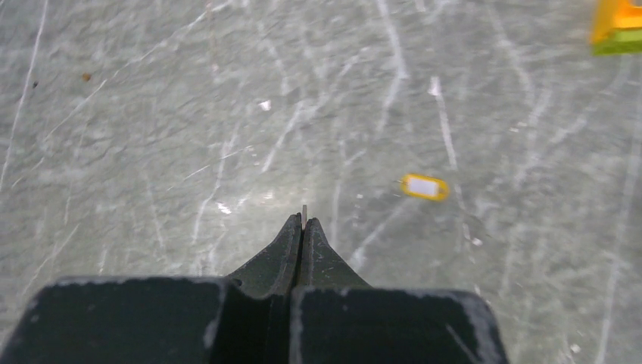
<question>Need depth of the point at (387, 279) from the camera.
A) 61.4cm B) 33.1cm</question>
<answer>B</answer>
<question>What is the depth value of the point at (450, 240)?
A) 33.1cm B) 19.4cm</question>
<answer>A</answer>
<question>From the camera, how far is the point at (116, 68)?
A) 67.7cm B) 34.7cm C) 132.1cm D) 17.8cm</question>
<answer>B</answer>
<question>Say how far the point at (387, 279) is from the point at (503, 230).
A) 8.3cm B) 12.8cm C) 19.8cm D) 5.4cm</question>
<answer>B</answer>
